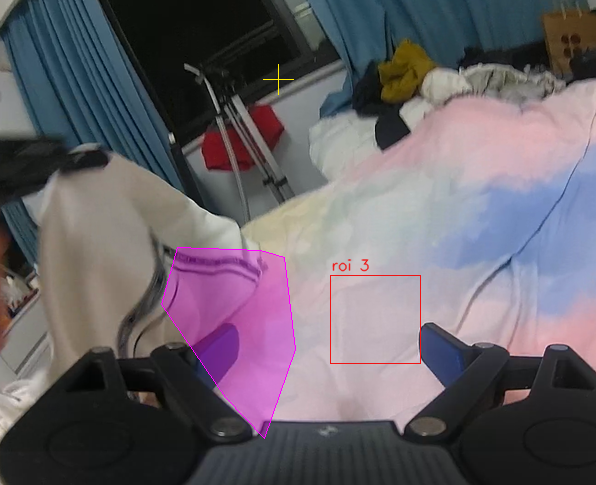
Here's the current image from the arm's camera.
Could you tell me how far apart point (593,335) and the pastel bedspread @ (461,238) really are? Around 6.8 inches, point to point.
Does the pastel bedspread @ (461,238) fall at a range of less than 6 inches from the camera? no
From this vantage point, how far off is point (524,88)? Its depth is about 32.2 inches.
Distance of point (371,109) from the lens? I'd estimate 45.1 inches.
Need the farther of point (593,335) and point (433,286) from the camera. I'd go with point (433,286).
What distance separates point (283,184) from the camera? 55.9 inches.
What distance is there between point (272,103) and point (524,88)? Just about 44.1 inches.
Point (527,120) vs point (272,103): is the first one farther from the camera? no
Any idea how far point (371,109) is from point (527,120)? Just about 32.3 inches.
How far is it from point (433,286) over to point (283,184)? ~46.9 inches
